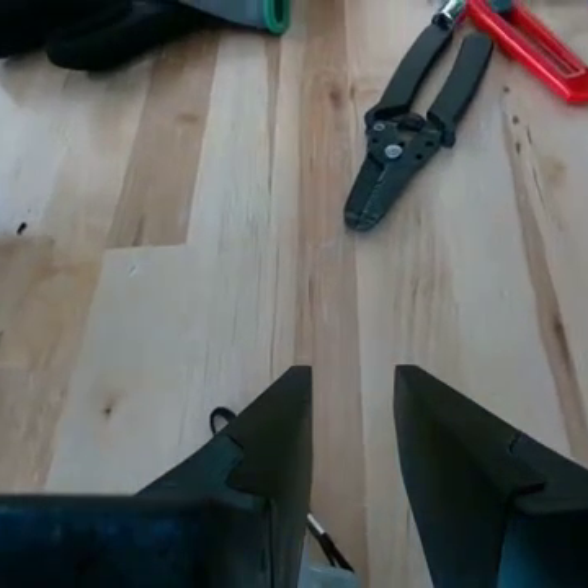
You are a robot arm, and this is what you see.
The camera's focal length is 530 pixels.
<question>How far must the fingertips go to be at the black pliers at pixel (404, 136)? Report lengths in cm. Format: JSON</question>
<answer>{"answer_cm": 21.1}</answer>
